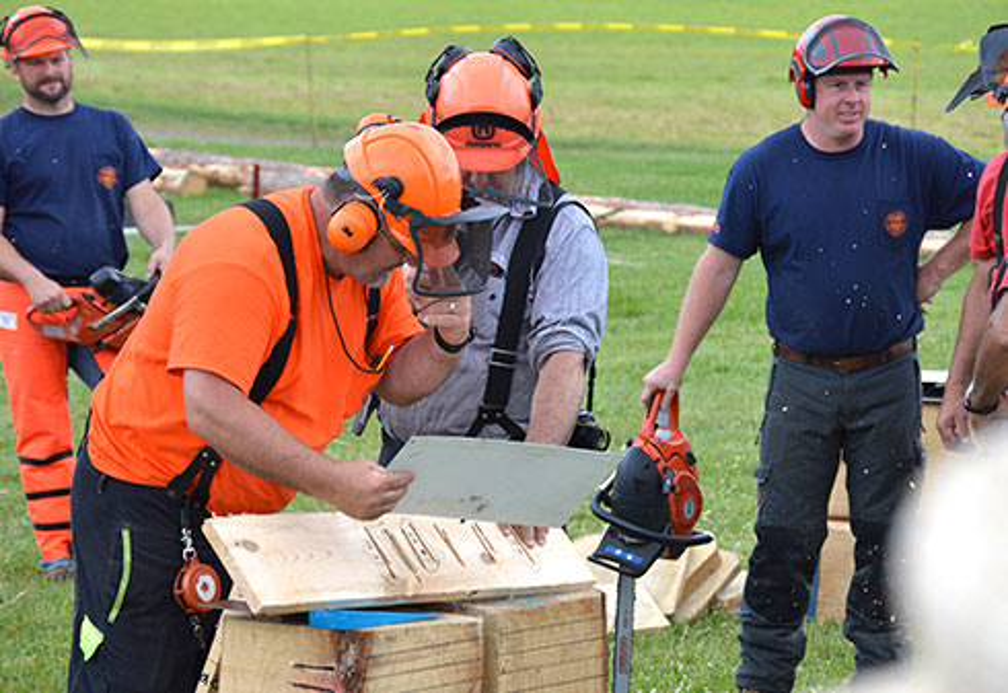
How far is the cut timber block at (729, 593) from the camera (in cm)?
1268.9
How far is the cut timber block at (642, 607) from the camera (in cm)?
1218.9
